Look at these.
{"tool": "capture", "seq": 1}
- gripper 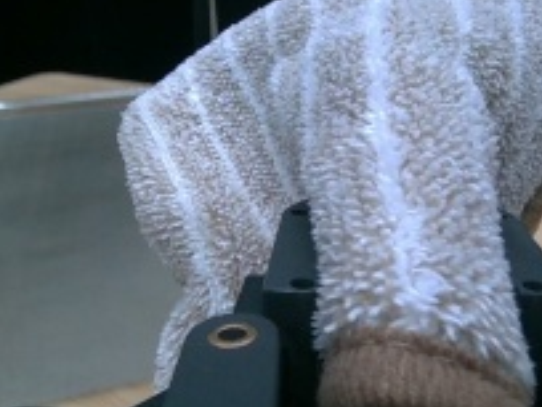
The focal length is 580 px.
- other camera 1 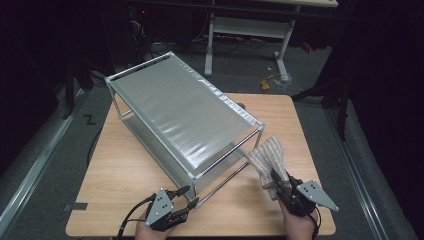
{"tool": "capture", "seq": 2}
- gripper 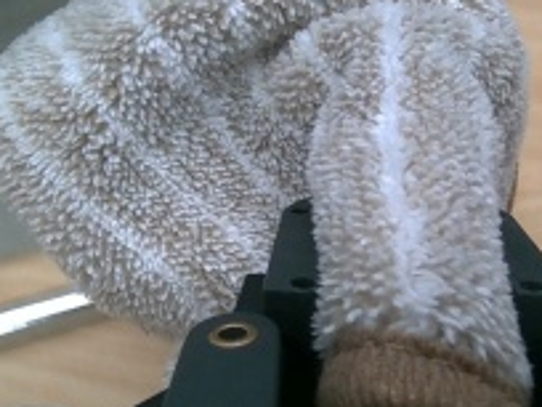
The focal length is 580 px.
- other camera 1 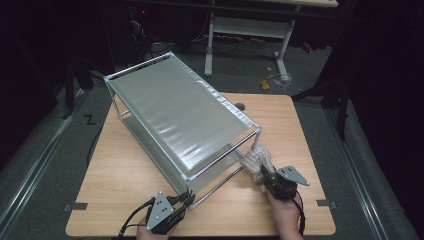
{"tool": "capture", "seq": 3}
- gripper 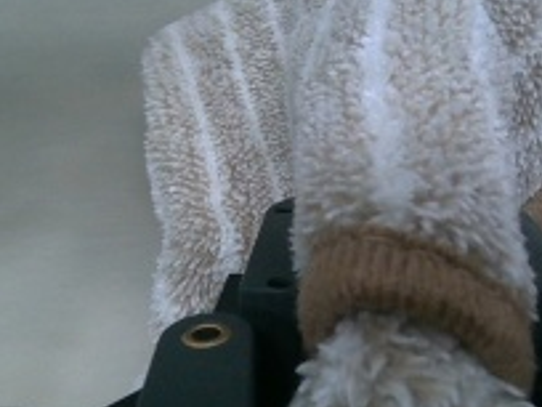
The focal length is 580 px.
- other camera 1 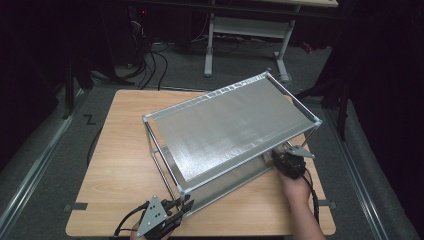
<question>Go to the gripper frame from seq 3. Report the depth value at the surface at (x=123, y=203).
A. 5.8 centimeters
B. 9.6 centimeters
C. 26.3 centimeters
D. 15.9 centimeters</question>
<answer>D</answer>
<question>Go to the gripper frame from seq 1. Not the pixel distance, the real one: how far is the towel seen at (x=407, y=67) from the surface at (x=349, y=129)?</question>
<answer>1.6 centimeters.</answer>
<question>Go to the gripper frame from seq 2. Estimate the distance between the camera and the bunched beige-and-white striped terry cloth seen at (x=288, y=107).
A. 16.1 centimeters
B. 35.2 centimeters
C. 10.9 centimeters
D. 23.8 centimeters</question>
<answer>C</answer>
